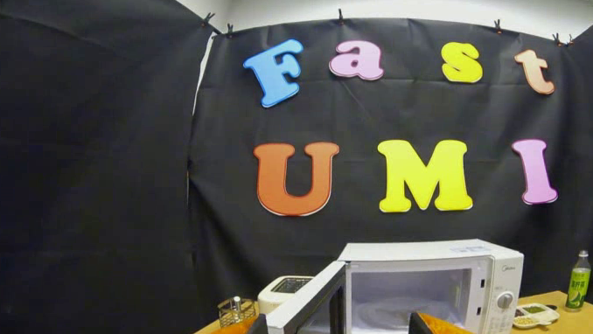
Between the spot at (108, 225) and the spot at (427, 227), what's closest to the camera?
The spot at (108, 225)
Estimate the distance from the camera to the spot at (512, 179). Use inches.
About 30.2 inches
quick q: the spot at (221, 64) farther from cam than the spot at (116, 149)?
Yes
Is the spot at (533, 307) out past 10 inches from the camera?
Yes
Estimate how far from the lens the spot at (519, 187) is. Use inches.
About 29.6 inches
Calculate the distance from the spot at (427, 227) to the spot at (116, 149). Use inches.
About 41.7 inches
